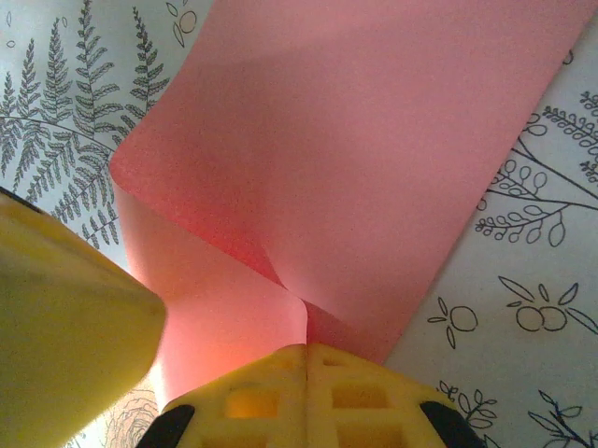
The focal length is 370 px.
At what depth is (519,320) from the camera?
0.08 metres

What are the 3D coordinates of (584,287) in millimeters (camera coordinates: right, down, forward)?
(56, 13, 72)

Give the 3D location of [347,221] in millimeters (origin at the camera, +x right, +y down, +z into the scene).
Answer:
(12, -1, 93)

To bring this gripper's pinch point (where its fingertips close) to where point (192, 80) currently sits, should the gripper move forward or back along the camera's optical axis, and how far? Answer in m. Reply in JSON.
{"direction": "forward", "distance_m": 0.023}

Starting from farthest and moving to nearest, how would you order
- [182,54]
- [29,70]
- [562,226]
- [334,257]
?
[29,70]
[182,54]
[334,257]
[562,226]

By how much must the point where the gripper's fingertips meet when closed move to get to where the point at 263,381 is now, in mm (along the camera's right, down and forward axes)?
(-9, -5, -22)

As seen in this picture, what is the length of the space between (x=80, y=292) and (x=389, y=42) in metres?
0.09

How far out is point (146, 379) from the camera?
0.398 ft

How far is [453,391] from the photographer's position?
81mm

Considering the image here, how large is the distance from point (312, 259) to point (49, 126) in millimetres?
130

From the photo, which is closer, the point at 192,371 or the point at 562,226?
the point at 562,226

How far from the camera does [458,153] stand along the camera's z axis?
8.2cm

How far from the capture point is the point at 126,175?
4.71 inches

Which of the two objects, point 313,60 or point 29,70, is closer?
point 313,60

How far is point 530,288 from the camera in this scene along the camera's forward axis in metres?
0.08

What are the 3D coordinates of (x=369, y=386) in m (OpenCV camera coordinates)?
(0.013, 0.032, 0.071)

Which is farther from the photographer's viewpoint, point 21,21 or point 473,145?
point 21,21

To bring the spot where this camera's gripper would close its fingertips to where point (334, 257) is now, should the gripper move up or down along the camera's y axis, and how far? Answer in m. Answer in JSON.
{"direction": "up", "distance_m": 0.027}

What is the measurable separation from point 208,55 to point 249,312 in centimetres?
8.0

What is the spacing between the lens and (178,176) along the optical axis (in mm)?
112

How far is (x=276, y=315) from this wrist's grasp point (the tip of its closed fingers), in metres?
0.01

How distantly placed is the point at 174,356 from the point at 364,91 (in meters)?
0.09

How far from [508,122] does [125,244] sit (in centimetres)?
11.7

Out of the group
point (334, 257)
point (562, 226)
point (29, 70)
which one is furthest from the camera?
point (29, 70)

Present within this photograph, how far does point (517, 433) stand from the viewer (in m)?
0.08

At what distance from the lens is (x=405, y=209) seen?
0.09m

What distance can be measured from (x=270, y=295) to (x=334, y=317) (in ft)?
0.06
